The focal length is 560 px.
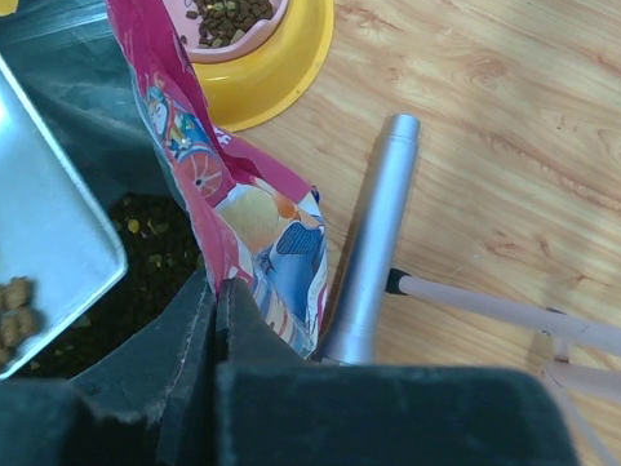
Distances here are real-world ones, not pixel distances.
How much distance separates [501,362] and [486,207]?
12.5 centimetres

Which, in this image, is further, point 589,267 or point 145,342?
point 589,267

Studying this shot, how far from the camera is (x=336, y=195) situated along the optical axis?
459 mm

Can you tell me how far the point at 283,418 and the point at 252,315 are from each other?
0.079m

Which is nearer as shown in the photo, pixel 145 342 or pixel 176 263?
pixel 145 342

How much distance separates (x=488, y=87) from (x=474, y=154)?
61 mm

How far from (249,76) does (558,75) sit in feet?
0.892

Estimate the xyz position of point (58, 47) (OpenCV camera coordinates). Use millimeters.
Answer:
(-86, -63, 177)

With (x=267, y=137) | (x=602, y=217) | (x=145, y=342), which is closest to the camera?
(x=145, y=342)

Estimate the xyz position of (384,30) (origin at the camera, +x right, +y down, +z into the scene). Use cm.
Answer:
(6.2, -17.5, 48.3)

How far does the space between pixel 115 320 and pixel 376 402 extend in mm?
331

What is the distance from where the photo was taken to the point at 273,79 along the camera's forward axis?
1.432ft

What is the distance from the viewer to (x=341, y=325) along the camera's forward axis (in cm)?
41.4

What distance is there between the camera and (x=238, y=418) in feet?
0.106

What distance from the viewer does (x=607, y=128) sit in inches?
19.79

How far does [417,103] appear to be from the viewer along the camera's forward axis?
47.9cm

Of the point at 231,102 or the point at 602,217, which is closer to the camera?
the point at 231,102

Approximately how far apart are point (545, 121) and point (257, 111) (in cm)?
24.6

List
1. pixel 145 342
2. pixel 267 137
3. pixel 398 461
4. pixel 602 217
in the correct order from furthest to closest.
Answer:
pixel 602 217, pixel 267 137, pixel 145 342, pixel 398 461

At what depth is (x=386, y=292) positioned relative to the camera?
0.446 metres

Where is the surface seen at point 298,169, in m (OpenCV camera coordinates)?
(-0.011, -0.052, 0.457)

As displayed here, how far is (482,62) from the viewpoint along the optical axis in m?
0.493

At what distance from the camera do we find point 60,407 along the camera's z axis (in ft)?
0.117
